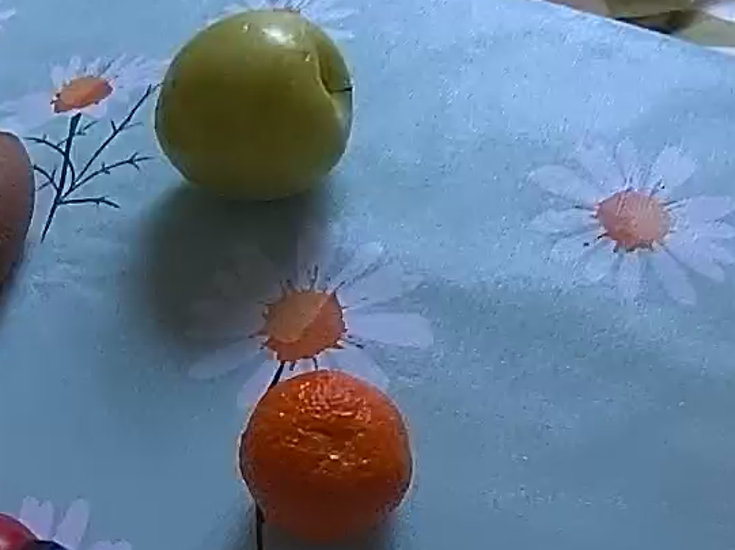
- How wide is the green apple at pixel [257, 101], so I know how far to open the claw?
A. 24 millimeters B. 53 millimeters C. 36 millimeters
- B
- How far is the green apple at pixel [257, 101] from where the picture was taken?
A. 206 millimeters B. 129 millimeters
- A
